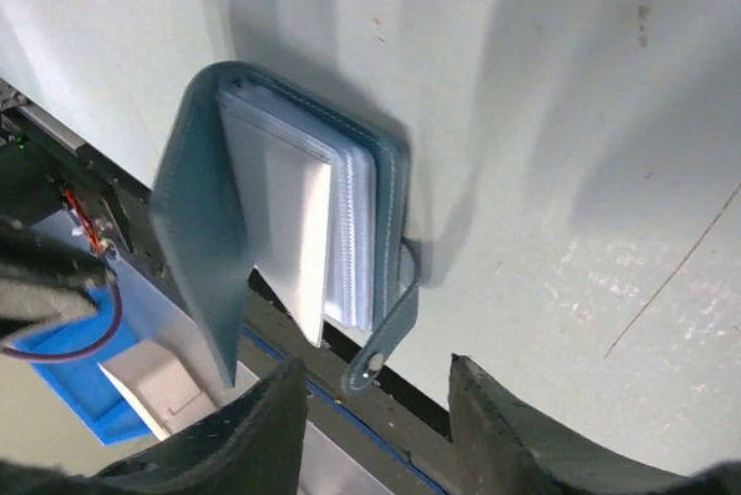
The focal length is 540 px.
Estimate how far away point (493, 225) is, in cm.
15.9
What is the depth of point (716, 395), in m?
0.14
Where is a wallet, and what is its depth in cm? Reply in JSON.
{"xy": [280, 187], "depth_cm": 19.1}
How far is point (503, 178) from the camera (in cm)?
14.5
